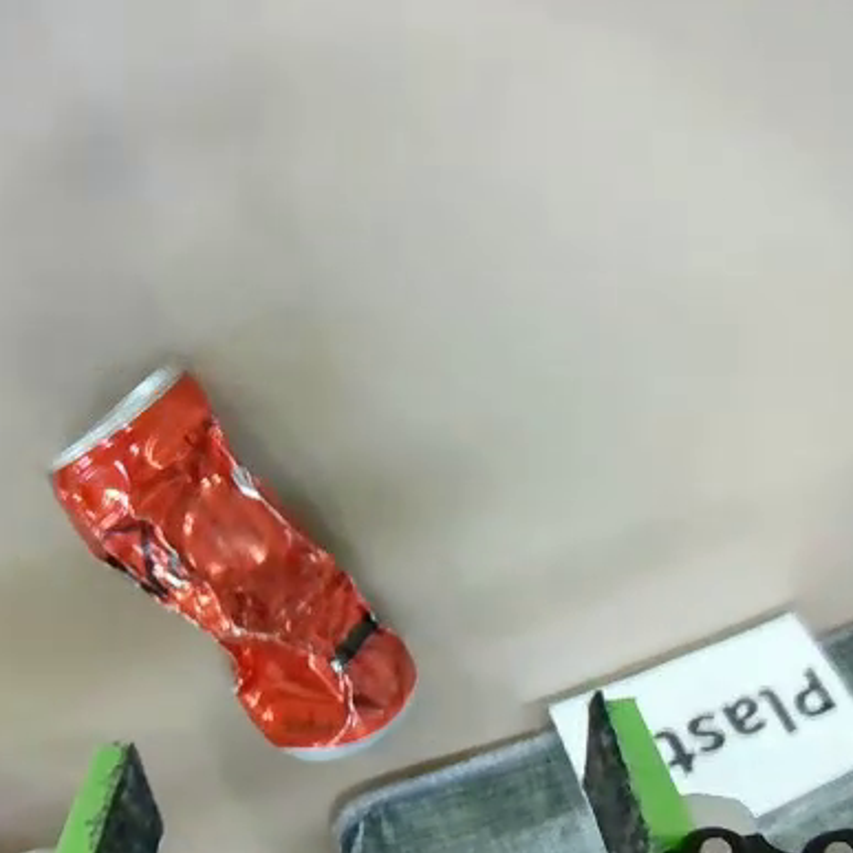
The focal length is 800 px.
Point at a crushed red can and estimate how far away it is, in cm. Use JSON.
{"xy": [155, 490], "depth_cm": 20.2}
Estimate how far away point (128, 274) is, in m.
0.224
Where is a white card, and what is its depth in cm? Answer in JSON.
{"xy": [754, 717], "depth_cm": 25.8}
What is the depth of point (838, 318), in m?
0.249
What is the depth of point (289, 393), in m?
0.242
